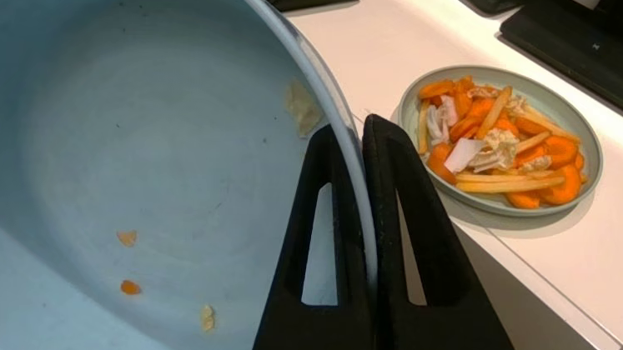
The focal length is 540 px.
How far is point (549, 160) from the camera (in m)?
0.492
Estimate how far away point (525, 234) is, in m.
0.478
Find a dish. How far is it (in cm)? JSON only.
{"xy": [559, 185], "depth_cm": 48.2}
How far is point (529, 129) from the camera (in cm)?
52.7
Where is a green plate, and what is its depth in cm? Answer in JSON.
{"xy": [544, 99], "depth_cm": 56.9}
